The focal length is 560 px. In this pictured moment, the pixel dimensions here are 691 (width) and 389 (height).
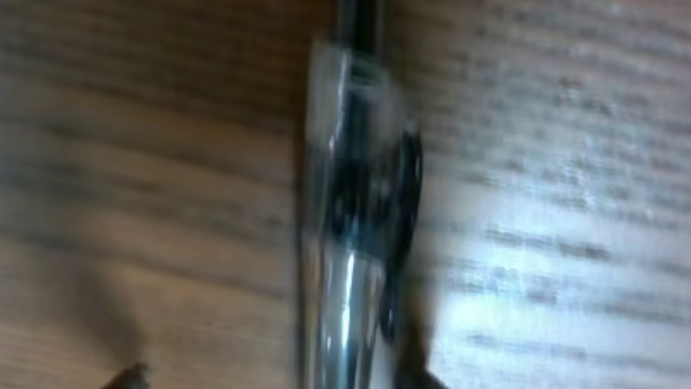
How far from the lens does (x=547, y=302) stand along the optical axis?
9.1cm

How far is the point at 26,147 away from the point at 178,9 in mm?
31

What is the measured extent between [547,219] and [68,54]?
6.8 cm

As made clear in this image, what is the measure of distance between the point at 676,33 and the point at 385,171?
37 mm

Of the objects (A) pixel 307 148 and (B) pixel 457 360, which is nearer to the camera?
(A) pixel 307 148

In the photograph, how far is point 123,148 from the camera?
7.5 cm

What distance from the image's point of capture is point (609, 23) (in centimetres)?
6.8

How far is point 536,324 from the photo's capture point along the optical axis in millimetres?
93

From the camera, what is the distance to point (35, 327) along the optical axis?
0.093 metres

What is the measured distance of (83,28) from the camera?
6.6 cm

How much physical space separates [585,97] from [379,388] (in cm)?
5.9

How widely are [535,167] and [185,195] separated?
0.048 meters

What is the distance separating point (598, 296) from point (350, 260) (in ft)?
0.131

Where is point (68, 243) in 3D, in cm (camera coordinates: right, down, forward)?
(-4.3, 0.8, 8.3)

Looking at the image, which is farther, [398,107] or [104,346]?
[104,346]

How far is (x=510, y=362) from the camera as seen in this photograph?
9.8 centimetres

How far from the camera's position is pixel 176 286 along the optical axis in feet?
0.289

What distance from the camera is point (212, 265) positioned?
0.086m

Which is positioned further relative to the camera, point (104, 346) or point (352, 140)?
point (104, 346)

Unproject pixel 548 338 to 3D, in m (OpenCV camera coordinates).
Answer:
(0.032, 0.023, 0.095)

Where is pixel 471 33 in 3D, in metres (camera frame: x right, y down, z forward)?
(0.015, -0.019, 0.068)
